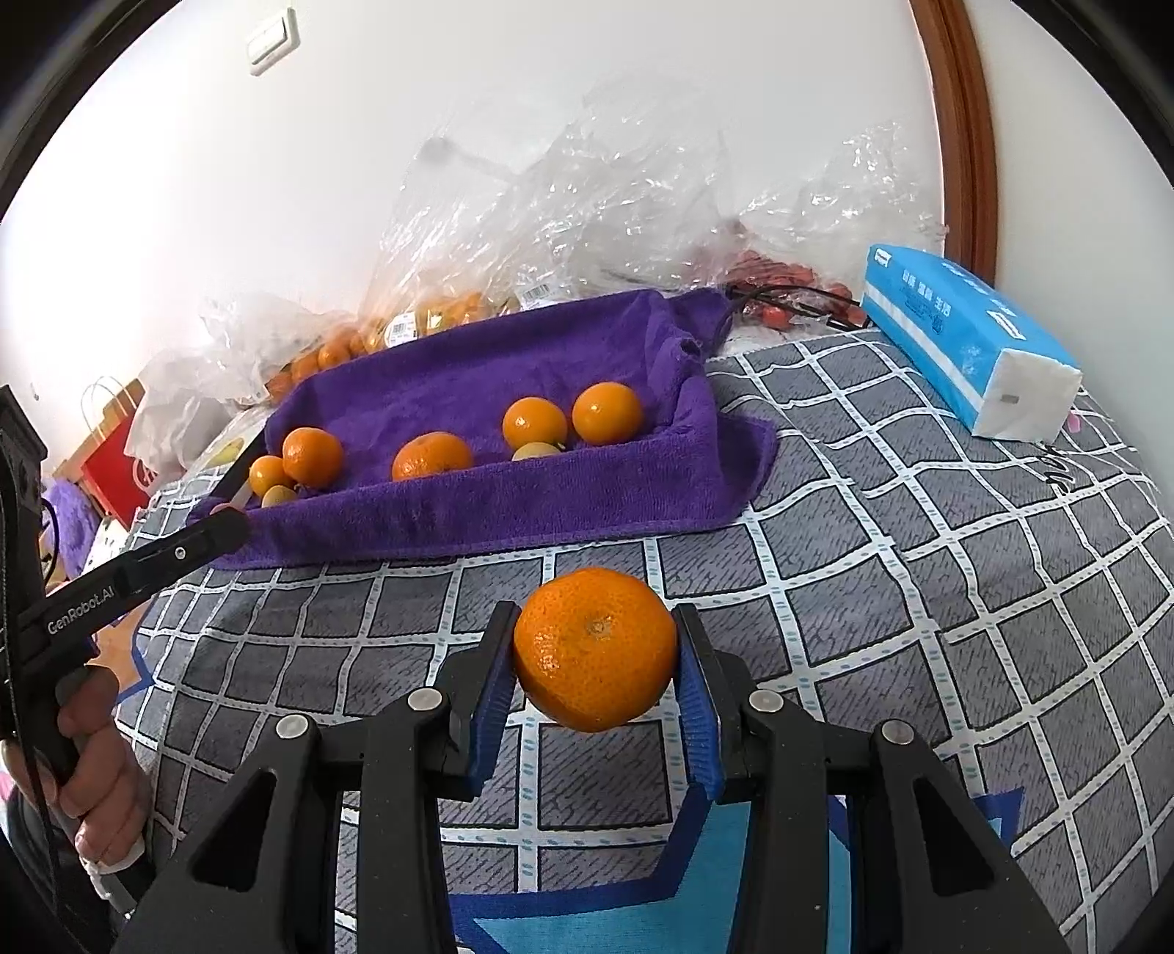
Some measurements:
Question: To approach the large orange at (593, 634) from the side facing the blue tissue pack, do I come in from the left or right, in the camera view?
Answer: right

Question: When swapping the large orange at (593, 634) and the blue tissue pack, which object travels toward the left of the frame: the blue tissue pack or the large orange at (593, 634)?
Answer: the blue tissue pack

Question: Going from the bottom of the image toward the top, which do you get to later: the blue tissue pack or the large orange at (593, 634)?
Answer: the blue tissue pack

